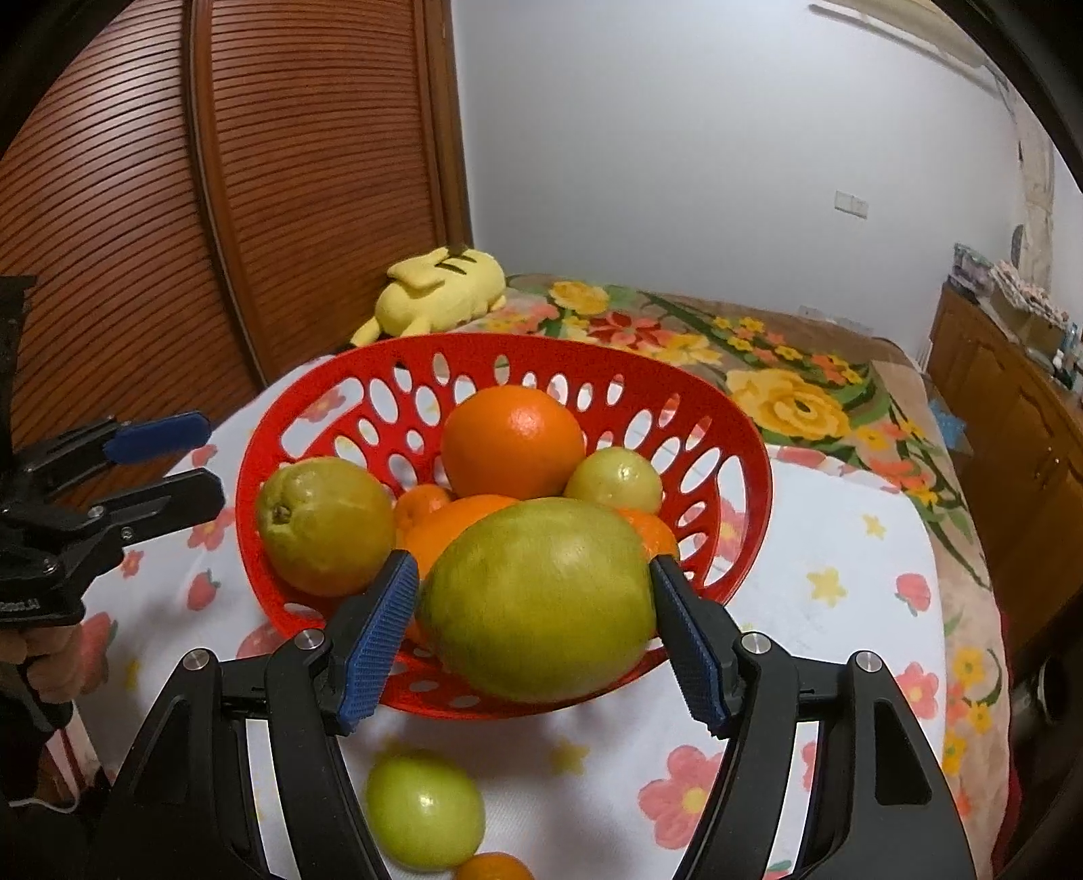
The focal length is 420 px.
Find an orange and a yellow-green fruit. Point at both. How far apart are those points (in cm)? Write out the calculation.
Orange: pixel (509, 441), depth: about 21.1 cm
Yellow-green fruit: pixel (325, 518), depth: about 13.7 cm
Offset in the image plane: about 7.0 cm
Depth offset = 21.1 - 13.7 = 7.4 cm
Distance = sqrt(offset in the image plane^2 + depth offset^2) = sqrt(7.0^2 + 7.4^2) = 10.2 cm
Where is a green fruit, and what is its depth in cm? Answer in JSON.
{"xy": [535, 606], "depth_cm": 9.3}
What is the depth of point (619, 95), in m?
1.351
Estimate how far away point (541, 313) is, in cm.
116.2
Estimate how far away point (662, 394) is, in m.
0.231
